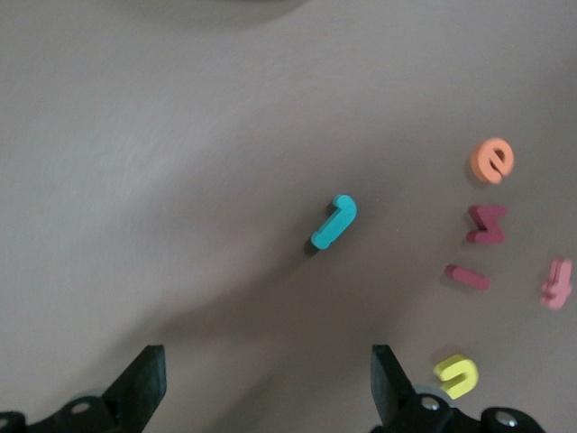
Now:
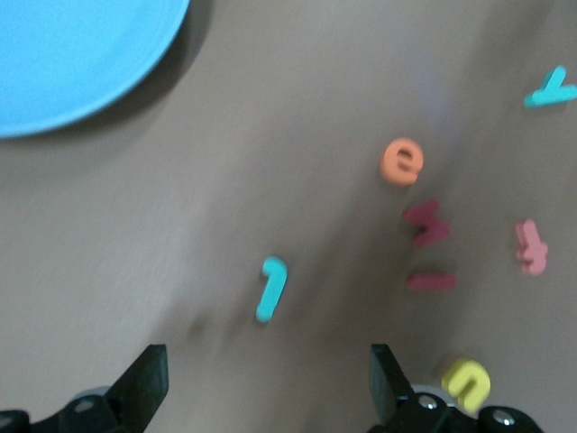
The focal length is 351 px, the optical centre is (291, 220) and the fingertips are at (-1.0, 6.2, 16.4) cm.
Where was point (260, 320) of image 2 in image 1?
[315, 245]
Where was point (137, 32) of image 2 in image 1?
out of view
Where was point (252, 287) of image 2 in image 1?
[314, 216]
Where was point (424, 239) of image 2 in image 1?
[478, 238]
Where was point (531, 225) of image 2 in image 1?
[568, 265]
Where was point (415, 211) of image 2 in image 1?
[483, 209]
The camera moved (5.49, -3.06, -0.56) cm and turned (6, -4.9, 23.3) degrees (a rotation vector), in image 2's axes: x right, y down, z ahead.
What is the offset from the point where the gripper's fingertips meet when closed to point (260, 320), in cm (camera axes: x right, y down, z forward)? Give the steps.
Same point in image 1: (315, 245)
Lens distortion: small
With the camera's turn undone = (315, 245) rotated by (-6, 4.9, -23.3) degrees = (361, 264)
Shift in x = 361 − 260 = 101 px
Pixels from centre = 361 − 291 = 70 px
Depth = (focal length × move right − pixels from centre × move ahead) / shift = (351 × 5.49 − 70 × (-0.56)) / 101 = (1926.99 − (-39.2)) / 101 = 1966.19 / 101 = 19.5 cm
Right of the camera = (x − centre x) × depth / focal length = (260 − 291) × 19.5 / 351 = -1.7 cm
Down from the camera = (y − centre y) × depth / focal length = (320 − 220) × 19.5 / 351 = 5.6 cm
From the fingertips = (right, down, depth) − fingertips = (-1.7, 5.6, 19.5) − (-1.0, 6.2, 16.4) = (-0.7, -0.6, 3.1) cm
Between the fingers? no
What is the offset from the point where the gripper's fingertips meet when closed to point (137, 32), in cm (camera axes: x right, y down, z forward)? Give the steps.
Same point in image 1: out of view, so can't triangulate
Depth by eye ≈ 19.9 cm
Right of the camera ≈ -8.8 cm
Down from the camera ≈ -10.8 cm
From the fingertips = (right, down, depth) − fingertips = (-8.8, -10.8, 19.9) − (-1.0, 6.2, 16.4) = (-7.8, -17.0, 3.5) cm
Between the fingers? no
